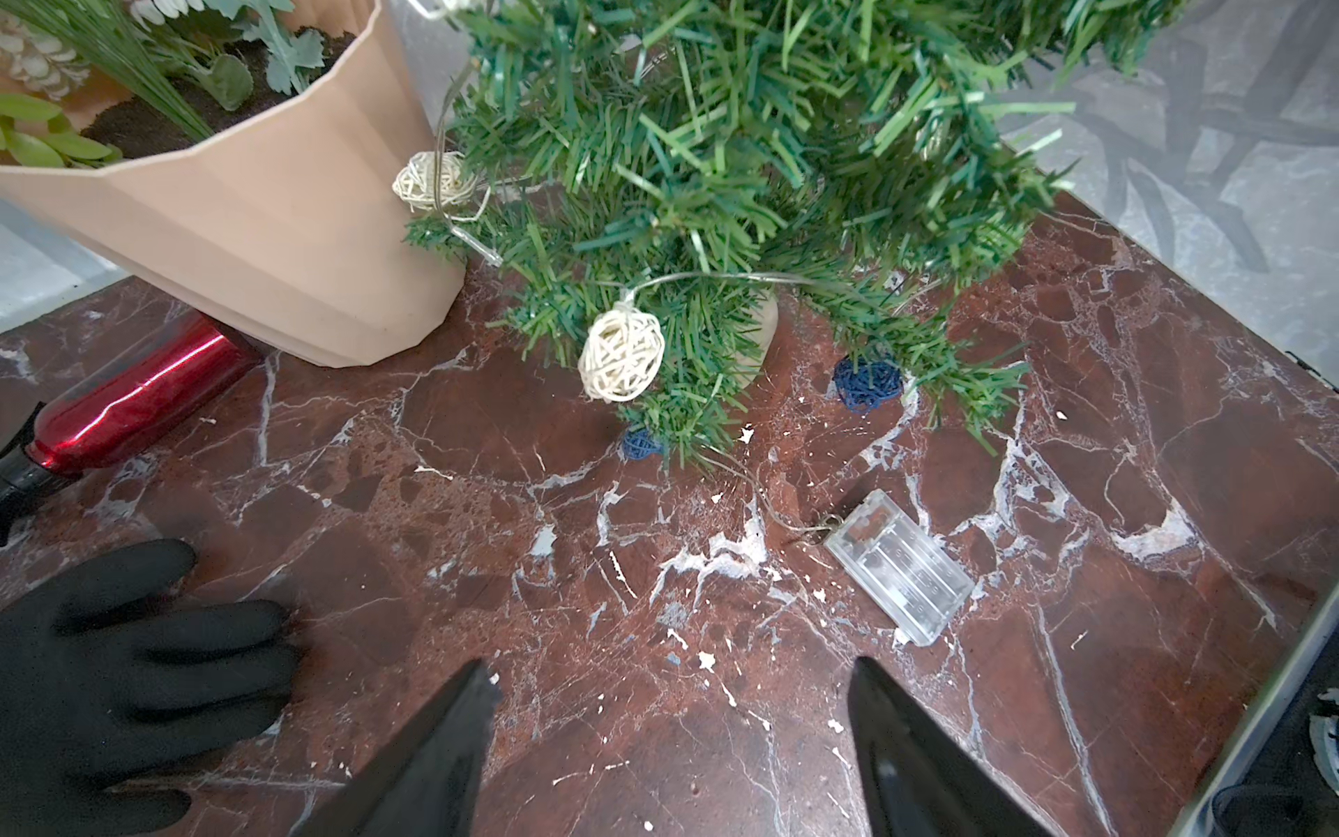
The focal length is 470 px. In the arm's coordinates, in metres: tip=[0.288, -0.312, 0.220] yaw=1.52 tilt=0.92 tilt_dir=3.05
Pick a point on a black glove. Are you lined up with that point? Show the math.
Black glove: at (127, 690)
Where the gripper would land if it went straight down: (649, 666)
Offset right in the image ≈ -0.275 m
Offset up in the image ≈ -0.009 m
Image right, in the arm's axes = (cos(yaw), sin(yaw)) = (cos(1.52), sin(1.52)) = (0.051, 0.999)
Image up, in the arm's axes = (-sin(yaw), cos(yaw)) = (-0.999, 0.051)
Move = offset right × image right + offset up × image up = -0.275 × (0.051, 0.999) + (-0.009) × (-0.999, 0.051) = (-0.005, -0.275) m
Target = tip + move = (0.288, -0.312) + (-0.005, -0.275) = (0.283, -0.587) m
Length of the move = √((-0.005)² + (-0.275)²) = 0.275 m
Lined up (within 0.02 m)? 0.275 ≥ 0.02, so no
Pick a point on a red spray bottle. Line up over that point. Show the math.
Red spray bottle: at (118, 411)
Where the gripper would land if it went straight down: (649, 666)
Offset right in the image ≈ -0.336 m
Offset up in the image ≈ 0.136 m
Image right, in the arm's axes = (cos(yaw), sin(yaw)) = (cos(1.52), sin(1.52)) = (0.051, 0.999)
Image up, in the arm's axes = (-sin(yaw), cos(yaw)) = (-0.999, 0.051)
Move = offset right × image right + offset up × image up = -0.336 × (0.051, 0.999) + 0.136 × (-0.999, 0.051) = (-0.153, -0.329) m
Target = tip + move = (0.288, -0.312) + (-0.153, -0.329) = (0.135, -0.641) m
Length of the move = √((-0.153)² + (-0.329)²) = 0.363 m
Lined up to begin with (within 0.02 m)? 0.363 ≥ 0.02, so no
